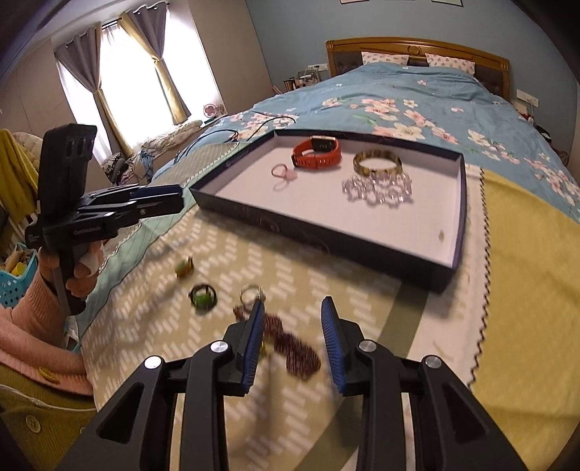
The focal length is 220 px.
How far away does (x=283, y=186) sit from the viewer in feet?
0.868

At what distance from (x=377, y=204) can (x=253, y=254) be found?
130mm

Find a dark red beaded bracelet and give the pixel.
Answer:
[292, 350]

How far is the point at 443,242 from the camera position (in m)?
0.158

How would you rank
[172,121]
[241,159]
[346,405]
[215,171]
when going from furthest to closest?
[172,121] > [241,159] > [215,171] > [346,405]

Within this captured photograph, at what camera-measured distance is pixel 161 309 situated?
0.596ft

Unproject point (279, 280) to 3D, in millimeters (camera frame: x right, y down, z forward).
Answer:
(-9, 24, 176)

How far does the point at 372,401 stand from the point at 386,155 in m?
0.286

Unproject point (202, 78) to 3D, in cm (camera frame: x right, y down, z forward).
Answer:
(-99.9, -194.6, 180.6)

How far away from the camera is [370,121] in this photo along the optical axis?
1.583ft

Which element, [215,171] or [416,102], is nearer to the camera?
[215,171]

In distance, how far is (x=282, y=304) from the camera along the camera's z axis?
0.527 feet

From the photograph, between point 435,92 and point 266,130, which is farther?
point 435,92

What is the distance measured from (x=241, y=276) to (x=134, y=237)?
0.228 meters

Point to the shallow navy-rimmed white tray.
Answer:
[459, 214]

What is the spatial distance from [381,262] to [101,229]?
0.693 feet

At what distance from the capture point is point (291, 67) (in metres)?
2.018

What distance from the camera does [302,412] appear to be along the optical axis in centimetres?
10.6

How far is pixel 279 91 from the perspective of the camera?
7.718ft
